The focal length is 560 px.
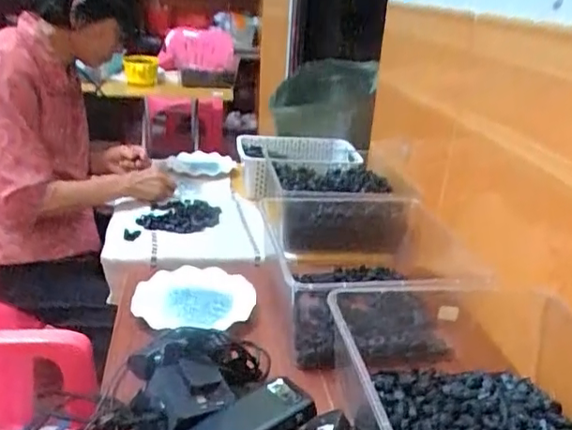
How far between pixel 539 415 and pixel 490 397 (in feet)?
0.182

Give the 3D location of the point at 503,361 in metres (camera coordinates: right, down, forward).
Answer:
(0.328, 0.222, 0.840)

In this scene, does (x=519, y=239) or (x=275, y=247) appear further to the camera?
(x=519, y=239)

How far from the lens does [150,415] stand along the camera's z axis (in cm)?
61.4

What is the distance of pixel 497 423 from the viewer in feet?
2.095

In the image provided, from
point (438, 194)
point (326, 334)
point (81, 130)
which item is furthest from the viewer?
point (81, 130)

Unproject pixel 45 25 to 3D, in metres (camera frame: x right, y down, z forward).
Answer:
(-0.549, -0.431, 1.268)

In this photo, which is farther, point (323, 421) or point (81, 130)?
point (81, 130)

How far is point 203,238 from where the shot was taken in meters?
1.257

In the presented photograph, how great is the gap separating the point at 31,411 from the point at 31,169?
613 millimetres

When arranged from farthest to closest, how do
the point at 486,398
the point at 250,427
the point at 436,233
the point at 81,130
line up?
1. the point at 81,130
2. the point at 436,233
3. the point at 486,398
4. the point at 250,427

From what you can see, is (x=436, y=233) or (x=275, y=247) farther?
(x=275, y=247)

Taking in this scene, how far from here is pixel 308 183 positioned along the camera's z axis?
4.485 feet

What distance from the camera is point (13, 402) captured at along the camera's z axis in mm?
1382

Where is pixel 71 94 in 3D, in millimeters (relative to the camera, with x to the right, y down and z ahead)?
(-523, -294, 1356)

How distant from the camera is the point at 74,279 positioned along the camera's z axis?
51.84 inches

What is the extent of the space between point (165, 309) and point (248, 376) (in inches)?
9.05

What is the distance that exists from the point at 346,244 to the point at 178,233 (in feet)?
1.269

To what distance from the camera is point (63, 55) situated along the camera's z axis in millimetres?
1320

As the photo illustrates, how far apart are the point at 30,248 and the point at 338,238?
71.8 centimetres

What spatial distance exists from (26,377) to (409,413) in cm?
103.8

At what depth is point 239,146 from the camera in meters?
1.519

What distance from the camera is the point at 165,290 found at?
2.993 feet
